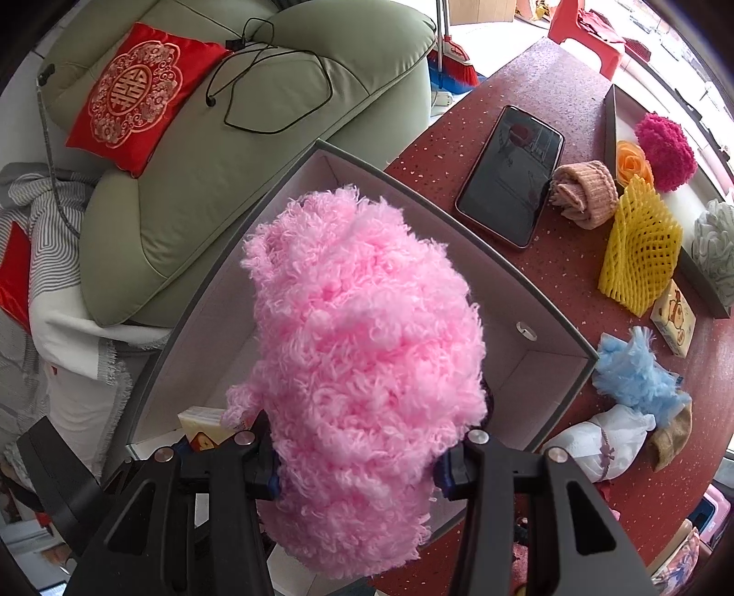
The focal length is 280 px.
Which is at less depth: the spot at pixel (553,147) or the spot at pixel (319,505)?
the spot at pixel (319,505)

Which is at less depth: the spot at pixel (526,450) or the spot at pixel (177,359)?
the spot at pixel (526,450)

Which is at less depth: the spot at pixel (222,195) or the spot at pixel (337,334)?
the spot at pixel (337,334)

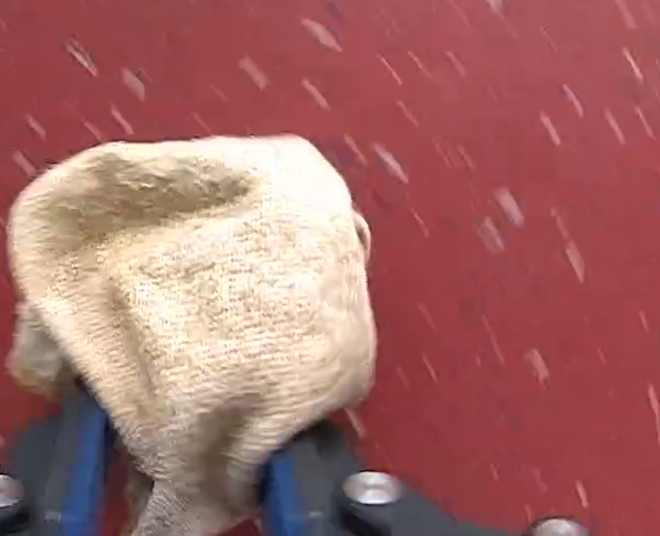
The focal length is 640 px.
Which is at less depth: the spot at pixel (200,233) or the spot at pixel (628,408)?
the spot at pixel (200,233)

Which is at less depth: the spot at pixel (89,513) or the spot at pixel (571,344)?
the spot at pixel (89,513)

